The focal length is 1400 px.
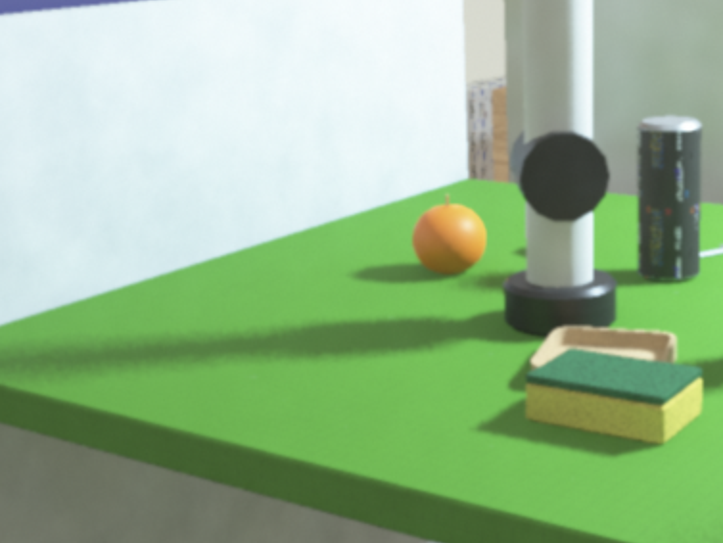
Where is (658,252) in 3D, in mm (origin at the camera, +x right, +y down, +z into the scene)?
(247, -16, 1149)

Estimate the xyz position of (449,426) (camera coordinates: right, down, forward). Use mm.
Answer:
(55, 97, 869)

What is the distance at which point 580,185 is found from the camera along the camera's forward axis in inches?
39.52

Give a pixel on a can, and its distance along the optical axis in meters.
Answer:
[668,198], 1.134 meters

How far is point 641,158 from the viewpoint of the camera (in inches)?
45.02

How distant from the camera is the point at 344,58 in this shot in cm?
144.3

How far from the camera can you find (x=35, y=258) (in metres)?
1.169

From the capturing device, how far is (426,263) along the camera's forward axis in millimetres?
1209

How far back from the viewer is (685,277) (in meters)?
1.152

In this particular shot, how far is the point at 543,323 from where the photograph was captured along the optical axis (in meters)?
1.027

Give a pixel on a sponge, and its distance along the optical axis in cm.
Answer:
(614, 394), 82.7 cm

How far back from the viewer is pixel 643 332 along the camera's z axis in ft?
3.226
